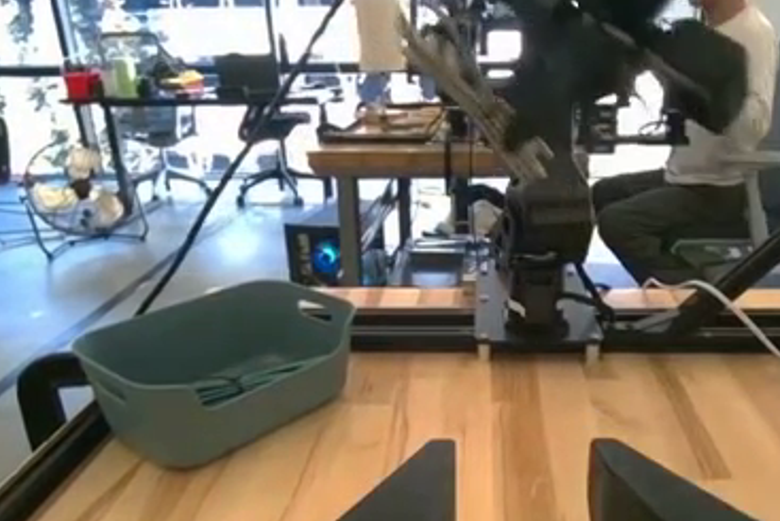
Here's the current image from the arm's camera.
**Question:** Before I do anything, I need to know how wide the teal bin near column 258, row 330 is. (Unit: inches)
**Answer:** 8.2 in

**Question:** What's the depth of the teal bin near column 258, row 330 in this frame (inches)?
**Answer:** 26.3 in

